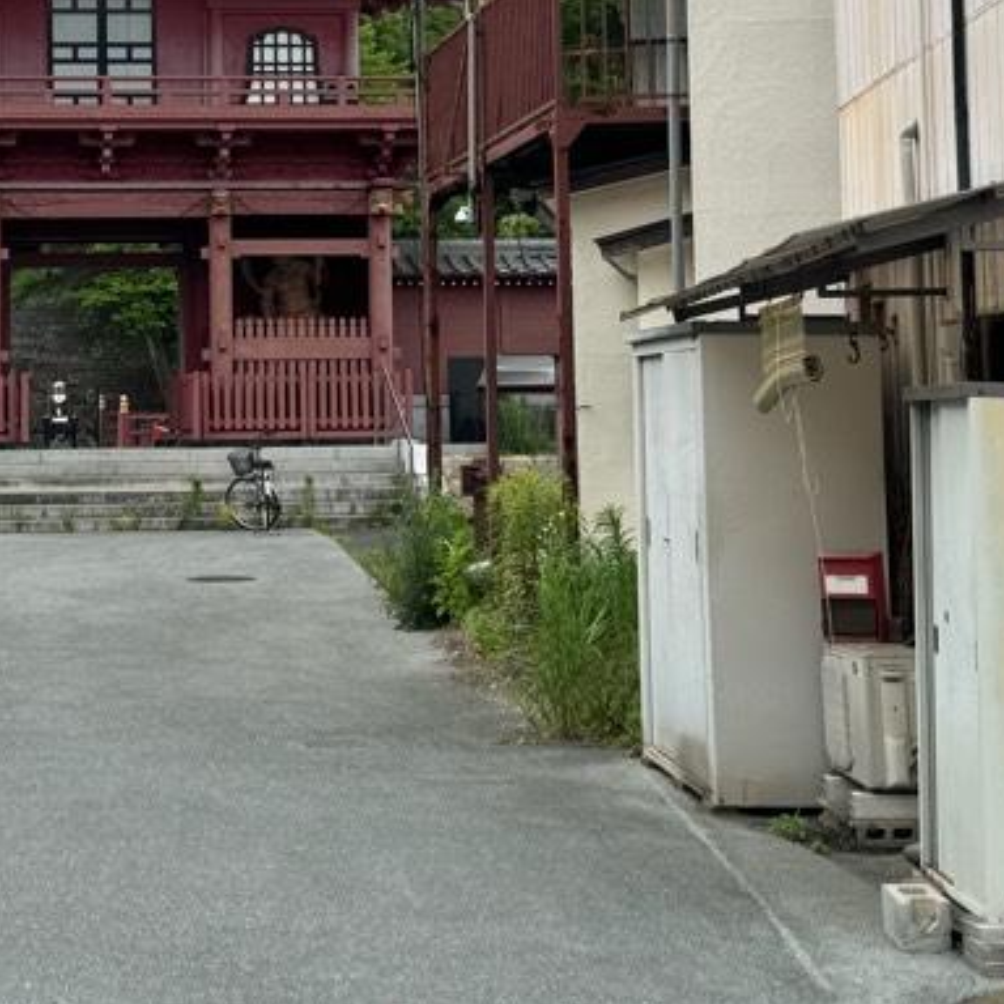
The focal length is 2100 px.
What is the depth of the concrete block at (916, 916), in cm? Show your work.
Edges: (916, 878), (916, 954)
Real size ≈ 25.0 cm
Size in the image = 954 - 878 = 76 px
Depth = focal length × real size / size in the image = 2100 × 25.0 / 76 = 690.8 cm
